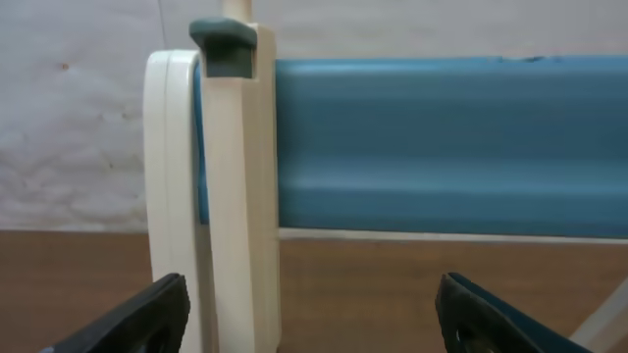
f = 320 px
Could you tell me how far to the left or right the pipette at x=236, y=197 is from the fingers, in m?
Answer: That's 0.030m to the left.
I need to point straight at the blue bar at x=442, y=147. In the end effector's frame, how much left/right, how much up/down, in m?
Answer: It's 0.052m to the right and 0.023m up.
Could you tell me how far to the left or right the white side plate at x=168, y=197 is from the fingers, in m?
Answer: That's 0.065m to the left.
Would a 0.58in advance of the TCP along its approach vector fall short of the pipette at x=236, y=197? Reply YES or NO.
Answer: YES.
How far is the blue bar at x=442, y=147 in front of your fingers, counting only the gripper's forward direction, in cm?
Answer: About 4.9cm.
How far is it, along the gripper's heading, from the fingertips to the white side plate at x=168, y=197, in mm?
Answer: 46mm in the pointing direction.
